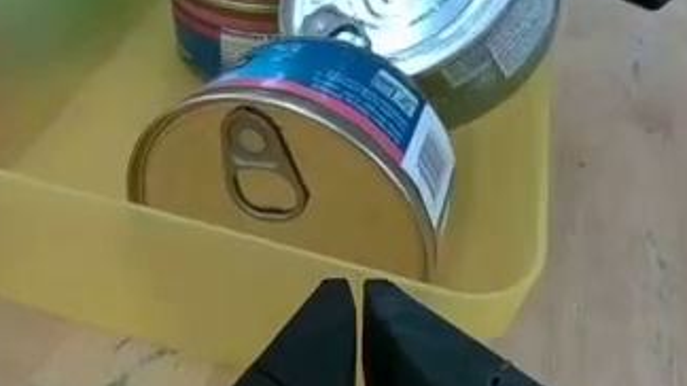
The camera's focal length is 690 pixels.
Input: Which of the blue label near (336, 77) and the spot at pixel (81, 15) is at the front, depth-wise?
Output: blue label near (336, 77)
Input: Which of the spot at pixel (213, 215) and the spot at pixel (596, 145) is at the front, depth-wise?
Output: spot at pixel (213, 215)
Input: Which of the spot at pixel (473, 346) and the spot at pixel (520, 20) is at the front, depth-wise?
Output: spot at pixel (473, 346)
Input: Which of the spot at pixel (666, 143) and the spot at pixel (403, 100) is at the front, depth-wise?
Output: spot at pixel (403, 100)
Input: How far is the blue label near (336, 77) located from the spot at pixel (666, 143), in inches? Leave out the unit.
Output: 8
